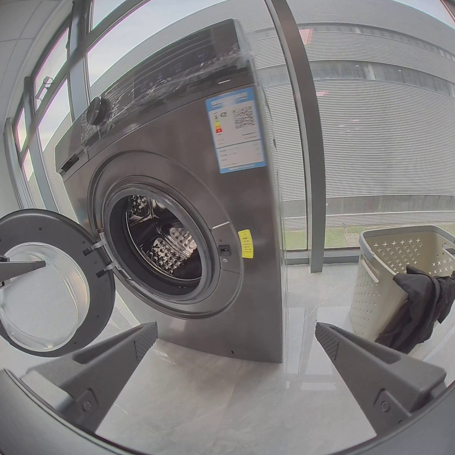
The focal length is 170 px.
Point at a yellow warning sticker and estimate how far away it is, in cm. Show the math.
Location: (245, 235)
Edge pixels: (244, 229), (248, 258)
Apparent size = sqrt((248 - 244)^2 + (258 - 229)^2) = 29 px
Physical size ≈ 5.2 cm
Distance from the camera = focal length * physical size / apparent size = 170 * 5.2 / 29 = 30.5 cm
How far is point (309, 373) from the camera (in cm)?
42.5
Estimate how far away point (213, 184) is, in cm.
25.3
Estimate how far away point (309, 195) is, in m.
0.719
